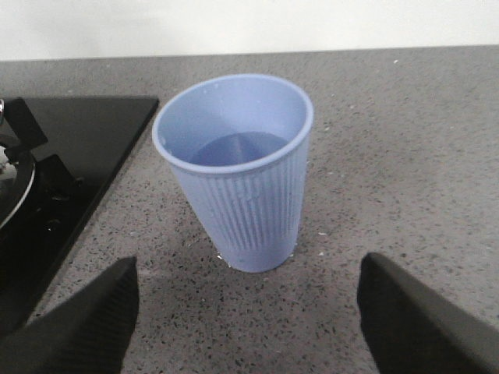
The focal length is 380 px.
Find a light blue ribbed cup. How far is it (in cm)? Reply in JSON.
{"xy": [231, 135], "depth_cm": 22.3}
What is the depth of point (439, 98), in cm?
35.7
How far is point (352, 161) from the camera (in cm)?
31.3
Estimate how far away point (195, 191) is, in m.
0.185
